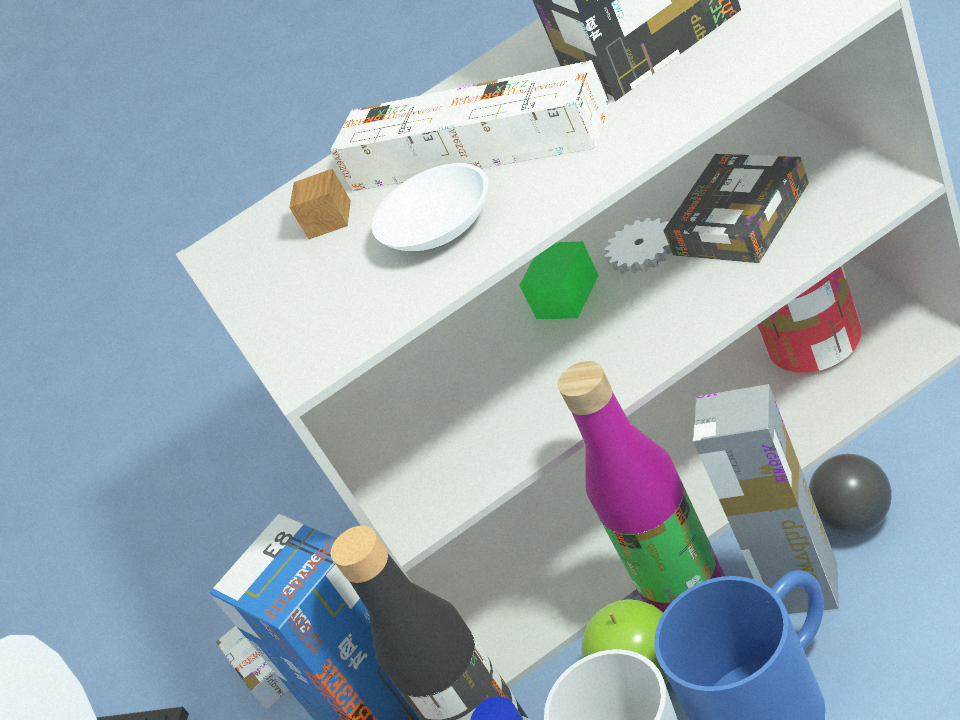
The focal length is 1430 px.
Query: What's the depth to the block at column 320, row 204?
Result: ~95.7cm
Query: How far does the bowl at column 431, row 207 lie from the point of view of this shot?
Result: ~93.7cm
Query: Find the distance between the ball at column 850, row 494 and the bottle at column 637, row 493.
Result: ~16.2cm
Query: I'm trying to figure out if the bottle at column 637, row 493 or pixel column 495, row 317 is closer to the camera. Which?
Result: the bottle at column 637, row 493
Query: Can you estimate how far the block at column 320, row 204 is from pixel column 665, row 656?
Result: ~37.0cm
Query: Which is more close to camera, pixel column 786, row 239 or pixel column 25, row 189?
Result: pixel column 786, row 239
